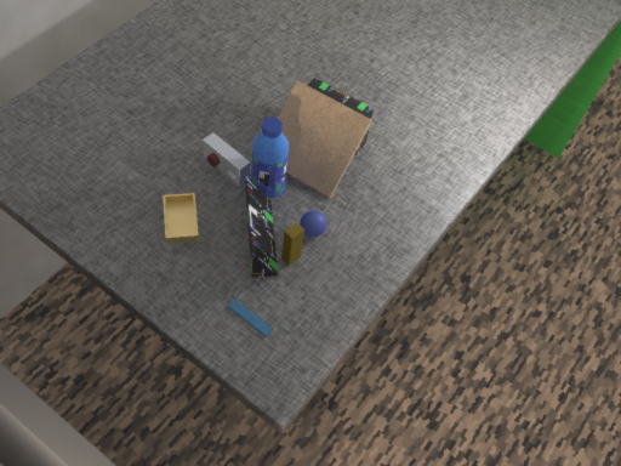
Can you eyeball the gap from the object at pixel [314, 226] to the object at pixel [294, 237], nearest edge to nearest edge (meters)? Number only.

0.027

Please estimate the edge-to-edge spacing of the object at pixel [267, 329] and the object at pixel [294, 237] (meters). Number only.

0.099

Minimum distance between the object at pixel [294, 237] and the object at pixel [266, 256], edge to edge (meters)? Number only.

0.007

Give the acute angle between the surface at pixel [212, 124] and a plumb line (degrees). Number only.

90

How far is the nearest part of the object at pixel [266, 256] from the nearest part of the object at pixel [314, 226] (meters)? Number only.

0.043

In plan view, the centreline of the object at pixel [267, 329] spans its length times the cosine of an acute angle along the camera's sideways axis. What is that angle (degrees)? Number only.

39

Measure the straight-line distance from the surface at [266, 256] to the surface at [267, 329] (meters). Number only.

0.111

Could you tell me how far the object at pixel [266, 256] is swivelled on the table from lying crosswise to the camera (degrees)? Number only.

84

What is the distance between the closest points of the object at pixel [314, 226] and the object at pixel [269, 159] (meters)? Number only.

0.065

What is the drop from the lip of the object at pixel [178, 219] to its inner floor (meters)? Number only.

0.015

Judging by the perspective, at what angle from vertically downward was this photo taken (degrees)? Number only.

34

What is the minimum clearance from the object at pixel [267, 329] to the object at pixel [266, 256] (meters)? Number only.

0.047

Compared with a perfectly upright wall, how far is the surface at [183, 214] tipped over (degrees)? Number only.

90

